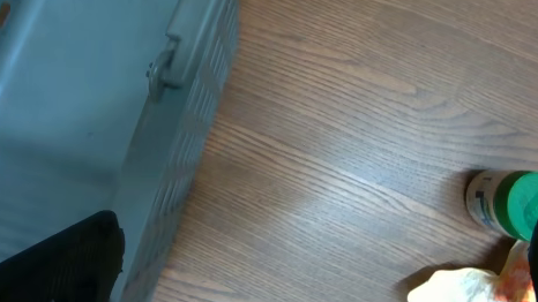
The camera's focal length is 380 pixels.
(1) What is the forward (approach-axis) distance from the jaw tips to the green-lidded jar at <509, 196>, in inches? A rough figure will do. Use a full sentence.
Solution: Moving straight along its axis, the tool tip reaches the level of the green-lidded jar at <509, 196> after 8 in.
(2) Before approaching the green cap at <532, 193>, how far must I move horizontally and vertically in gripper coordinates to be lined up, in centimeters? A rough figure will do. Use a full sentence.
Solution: In the gripper frame, pointing the fingers straight at the green cap at <532, 193> calls for a shift of 21 cm right and 16 cm down.
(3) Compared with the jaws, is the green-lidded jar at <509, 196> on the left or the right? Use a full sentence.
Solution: The green-lidded jar at <509, 196> is positioned to the gripper's right.
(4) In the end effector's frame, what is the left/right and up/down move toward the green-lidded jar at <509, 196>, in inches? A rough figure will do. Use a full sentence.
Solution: To line the gripper up with the green-lidded jar at <509, 196> in its own frame, it should move 7 in right and 6 in down.
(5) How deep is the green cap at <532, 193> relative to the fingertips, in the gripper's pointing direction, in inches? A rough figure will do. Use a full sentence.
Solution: Only counting the approach direction, the green cap at <532, 193> is forward of the fingertip plane by 8 in.
